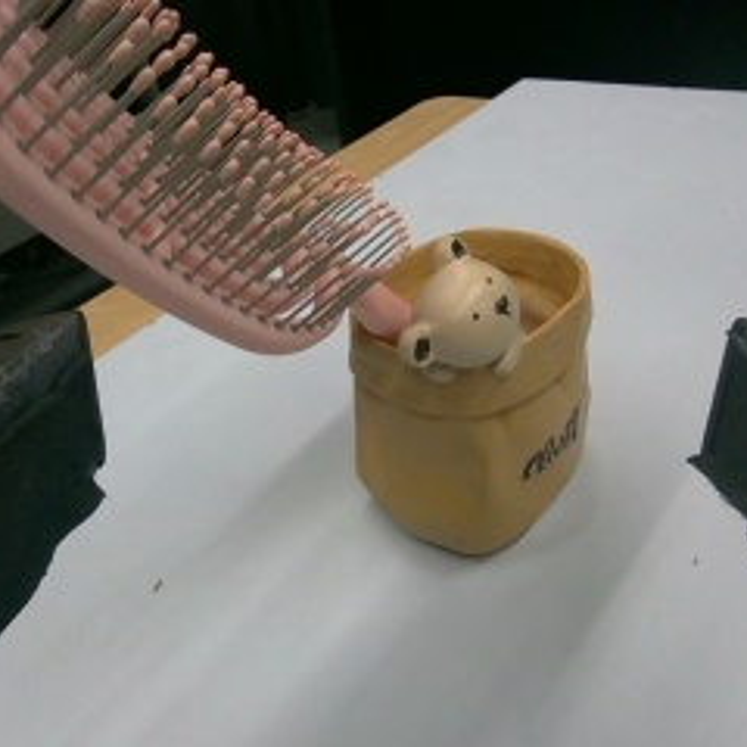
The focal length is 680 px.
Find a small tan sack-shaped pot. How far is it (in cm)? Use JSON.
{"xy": [468, 443], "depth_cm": 19.3}
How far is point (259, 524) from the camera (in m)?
0.250
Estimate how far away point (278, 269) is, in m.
0.139
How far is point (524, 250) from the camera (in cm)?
22.7
